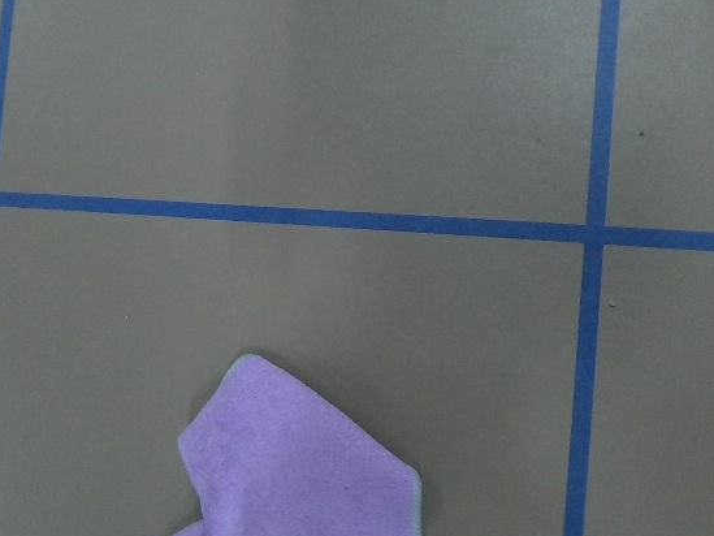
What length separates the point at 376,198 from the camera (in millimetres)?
350

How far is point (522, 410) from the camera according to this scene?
32.8cm

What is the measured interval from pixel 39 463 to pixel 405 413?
9.32 inches

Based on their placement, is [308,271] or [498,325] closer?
[498,325]

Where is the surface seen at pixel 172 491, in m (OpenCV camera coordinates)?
(-0.112, 0.135, 0.365)

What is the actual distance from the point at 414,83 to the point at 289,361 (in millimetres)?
178

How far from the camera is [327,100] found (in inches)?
14.14

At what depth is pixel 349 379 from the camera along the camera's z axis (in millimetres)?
348

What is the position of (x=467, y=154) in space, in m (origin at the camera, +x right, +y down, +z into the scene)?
(0.063, -0.065, 0.342)

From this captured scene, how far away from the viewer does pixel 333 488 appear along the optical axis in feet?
1.087

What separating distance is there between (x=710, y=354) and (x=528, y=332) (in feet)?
0.301

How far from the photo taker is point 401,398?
1.120ft

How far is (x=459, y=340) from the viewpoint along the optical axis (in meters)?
0.337

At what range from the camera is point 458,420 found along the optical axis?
1.097ft

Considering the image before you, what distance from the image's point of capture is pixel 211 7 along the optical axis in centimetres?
37.7

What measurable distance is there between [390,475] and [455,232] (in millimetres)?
139

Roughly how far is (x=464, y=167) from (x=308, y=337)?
13.4cm

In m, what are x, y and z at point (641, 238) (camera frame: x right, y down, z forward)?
(0.152, -0.016, 0.322)

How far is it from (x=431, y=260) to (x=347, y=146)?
8.4 centimetres

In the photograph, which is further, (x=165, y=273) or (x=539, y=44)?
(x=165, y=273)
